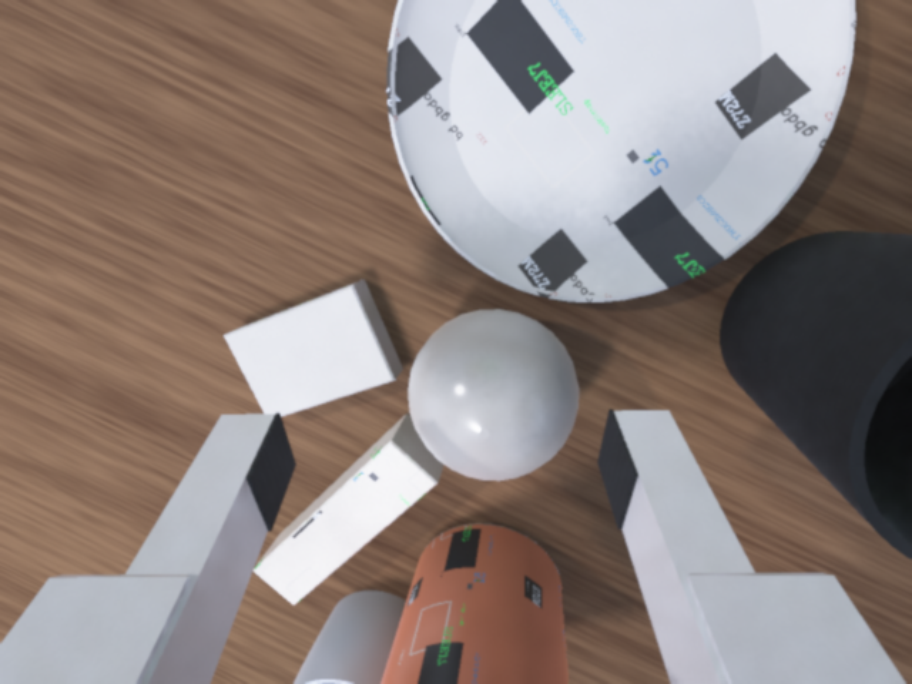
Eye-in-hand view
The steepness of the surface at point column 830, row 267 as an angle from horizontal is 88°.
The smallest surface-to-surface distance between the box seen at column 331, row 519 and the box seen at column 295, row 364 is 0.02 m.
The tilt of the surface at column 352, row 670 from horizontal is 89°.
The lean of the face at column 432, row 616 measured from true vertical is 0°.
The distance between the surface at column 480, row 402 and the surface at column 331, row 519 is 0.10 m.
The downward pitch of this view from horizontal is 70°.
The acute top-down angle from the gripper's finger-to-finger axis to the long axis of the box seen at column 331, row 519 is 46°.
